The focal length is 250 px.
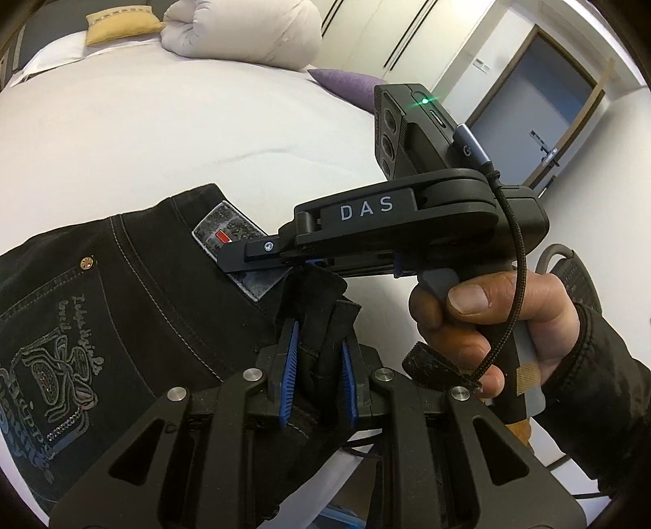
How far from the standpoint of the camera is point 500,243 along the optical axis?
0.306 ft

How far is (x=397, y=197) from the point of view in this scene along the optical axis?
0.09m

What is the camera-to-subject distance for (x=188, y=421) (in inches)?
2.37

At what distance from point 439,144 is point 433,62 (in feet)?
8.70

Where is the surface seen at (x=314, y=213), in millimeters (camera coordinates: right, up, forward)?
(-3, 22, 108)

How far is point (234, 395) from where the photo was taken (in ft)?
0.23

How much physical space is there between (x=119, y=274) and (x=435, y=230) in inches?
7.75

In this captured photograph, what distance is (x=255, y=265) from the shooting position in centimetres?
14.4

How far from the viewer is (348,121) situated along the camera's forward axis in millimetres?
622

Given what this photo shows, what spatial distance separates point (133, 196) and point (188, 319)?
18.6 cm

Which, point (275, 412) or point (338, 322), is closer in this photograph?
point (275, 412)

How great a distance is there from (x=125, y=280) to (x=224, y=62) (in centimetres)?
98.0

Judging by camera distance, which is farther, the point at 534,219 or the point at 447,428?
the point at 534,219

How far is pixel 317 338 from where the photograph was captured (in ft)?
0.38

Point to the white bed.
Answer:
(162,121)

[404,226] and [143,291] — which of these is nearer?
[404,226]

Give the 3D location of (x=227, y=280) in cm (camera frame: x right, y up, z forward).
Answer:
(-6.5, -1.2, 16.6)

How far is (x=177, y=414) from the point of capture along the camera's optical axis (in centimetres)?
5.8
